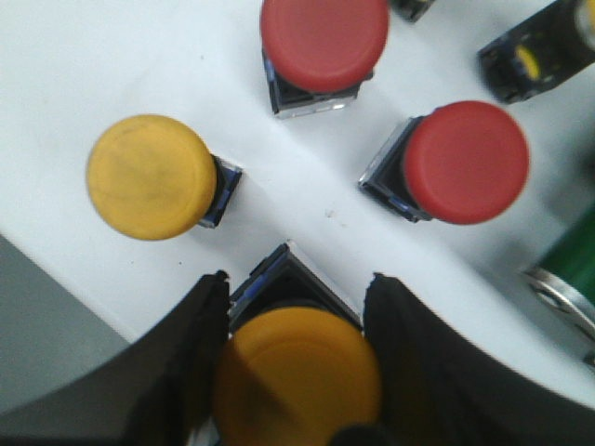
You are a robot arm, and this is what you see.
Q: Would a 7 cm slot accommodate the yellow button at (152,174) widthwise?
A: Yes
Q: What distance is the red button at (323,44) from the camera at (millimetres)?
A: Roughly 137 mm
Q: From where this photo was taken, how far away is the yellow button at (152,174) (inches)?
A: Roughly 5 in
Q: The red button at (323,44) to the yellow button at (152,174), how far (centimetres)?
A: Roughly 6 cm
